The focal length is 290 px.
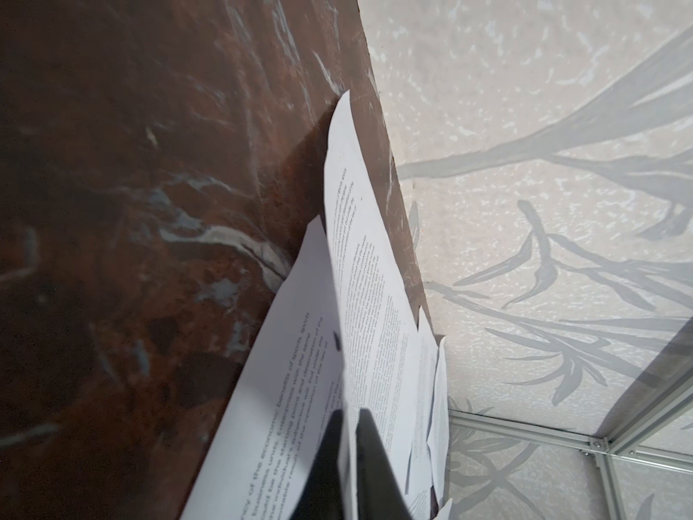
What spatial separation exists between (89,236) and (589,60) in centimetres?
32.8

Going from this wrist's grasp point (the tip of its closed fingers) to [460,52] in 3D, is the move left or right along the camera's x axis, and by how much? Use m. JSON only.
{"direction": "right", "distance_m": 0.096}

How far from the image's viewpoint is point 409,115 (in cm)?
29.2

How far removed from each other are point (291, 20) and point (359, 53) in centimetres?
9.2

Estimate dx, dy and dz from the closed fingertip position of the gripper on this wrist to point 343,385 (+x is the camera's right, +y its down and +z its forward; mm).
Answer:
(-3, 21, 85)

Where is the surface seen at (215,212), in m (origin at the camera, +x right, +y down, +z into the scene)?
(-0.042, -0.015, 0.095)

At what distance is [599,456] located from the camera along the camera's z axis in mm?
721

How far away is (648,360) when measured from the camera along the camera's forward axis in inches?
18.91

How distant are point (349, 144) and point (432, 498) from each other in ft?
1.805

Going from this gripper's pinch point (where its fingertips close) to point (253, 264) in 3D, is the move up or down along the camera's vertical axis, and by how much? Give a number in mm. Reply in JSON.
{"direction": "up", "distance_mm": 49}

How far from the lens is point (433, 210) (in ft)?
1.215

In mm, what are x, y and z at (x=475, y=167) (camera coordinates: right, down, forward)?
(141, -94, 315)

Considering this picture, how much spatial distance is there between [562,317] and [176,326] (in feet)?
1.796

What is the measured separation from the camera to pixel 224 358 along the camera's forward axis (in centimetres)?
9.8

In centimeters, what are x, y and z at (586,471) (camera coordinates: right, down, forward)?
(60.7, 49.9, 73.0)

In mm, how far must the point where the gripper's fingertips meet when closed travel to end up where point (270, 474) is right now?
49

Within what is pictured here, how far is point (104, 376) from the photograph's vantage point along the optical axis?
0.067 meters

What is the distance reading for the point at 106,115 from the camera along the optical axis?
0.222ft

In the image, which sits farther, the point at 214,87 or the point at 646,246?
the point at 646,246

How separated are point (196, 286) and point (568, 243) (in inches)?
16.41

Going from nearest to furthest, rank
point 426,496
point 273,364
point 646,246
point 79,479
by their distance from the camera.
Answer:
point 79,479 → point 273,364 → point 646,246 → point 426,496

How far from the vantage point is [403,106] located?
287 mm

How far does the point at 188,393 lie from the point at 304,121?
0.118 meters

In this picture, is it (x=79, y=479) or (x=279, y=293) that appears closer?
(x=79, y=479)

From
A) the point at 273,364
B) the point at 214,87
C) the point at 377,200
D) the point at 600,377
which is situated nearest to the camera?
the point at 214,87

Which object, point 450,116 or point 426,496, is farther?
point 426,496

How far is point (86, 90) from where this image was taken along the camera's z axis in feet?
0.211
